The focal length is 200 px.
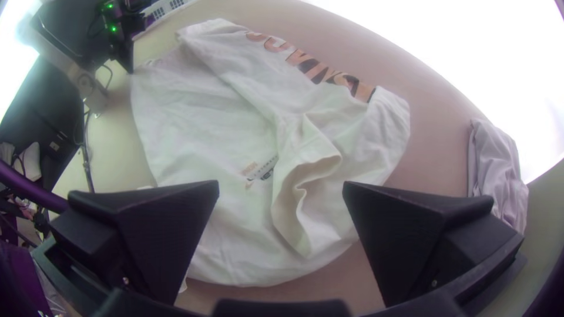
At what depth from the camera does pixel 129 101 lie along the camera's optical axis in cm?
37.3

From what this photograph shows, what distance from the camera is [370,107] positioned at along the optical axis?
0.772 feet

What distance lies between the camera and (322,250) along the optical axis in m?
0.18

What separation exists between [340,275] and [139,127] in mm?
426

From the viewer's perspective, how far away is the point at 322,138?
0.774ft

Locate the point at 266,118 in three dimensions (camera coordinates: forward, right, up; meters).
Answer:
(0.308, -0.025, 0.024)

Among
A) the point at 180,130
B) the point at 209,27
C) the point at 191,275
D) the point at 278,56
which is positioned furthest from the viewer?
the point at 209,27

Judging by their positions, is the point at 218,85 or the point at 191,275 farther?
the point at 218,85

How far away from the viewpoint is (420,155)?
0.909ft

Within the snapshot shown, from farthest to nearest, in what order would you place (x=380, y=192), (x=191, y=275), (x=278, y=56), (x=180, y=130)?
(x=278, y=56)
(x=180, y=130)
(x=191, y=275)
(x=380, y=192)

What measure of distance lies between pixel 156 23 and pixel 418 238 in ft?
2.84

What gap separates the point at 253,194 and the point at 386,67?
1.213ft

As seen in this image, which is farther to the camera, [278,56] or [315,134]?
[278,56]

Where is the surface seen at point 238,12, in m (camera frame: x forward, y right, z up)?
(0.532, -0.135, 0.377)

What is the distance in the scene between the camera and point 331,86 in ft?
1.02

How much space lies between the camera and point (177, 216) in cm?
6.6

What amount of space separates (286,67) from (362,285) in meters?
0.37

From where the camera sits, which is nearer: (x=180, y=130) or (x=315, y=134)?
(x=315, y=134)

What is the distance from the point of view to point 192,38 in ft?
1.33

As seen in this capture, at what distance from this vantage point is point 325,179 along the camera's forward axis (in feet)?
0.71

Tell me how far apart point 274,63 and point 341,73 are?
0.13m

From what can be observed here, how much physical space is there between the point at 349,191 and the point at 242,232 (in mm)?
151

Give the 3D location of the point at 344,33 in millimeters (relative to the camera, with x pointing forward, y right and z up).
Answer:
(446, 156, 254)
